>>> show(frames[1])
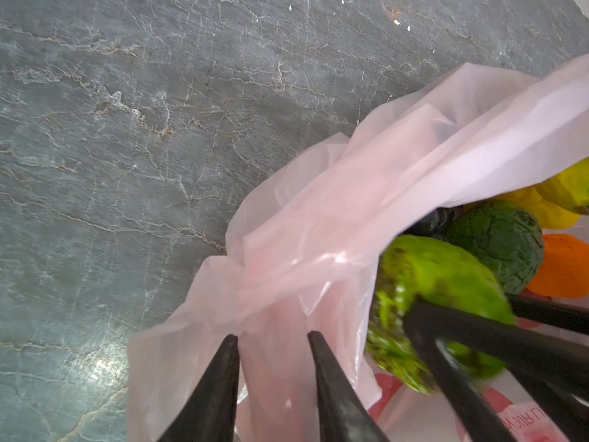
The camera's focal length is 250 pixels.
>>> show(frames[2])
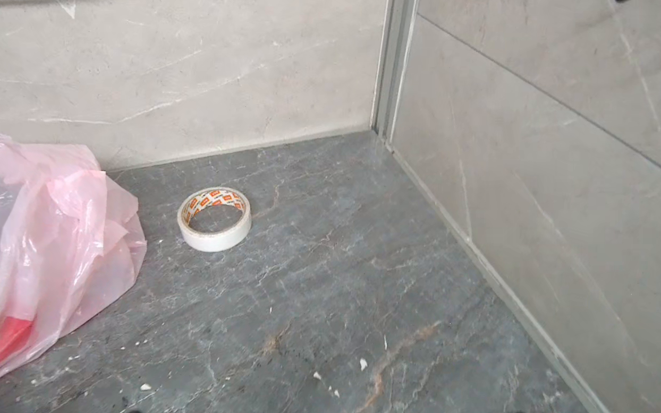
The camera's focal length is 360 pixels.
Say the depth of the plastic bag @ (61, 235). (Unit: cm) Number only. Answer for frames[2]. 32.0
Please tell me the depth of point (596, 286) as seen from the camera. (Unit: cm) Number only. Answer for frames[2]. 37.4
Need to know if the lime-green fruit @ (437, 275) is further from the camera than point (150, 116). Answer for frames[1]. no
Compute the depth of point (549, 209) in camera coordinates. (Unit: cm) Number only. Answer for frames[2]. 41.3
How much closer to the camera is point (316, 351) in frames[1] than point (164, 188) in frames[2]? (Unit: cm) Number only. 43.9
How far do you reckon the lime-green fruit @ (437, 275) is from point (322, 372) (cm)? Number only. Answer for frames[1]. 7.3
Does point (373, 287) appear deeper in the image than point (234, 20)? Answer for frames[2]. no
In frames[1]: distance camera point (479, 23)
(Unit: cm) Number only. 28.3
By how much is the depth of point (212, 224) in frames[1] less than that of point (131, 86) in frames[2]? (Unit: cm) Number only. 35.5
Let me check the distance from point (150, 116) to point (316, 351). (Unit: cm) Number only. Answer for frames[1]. 15.2
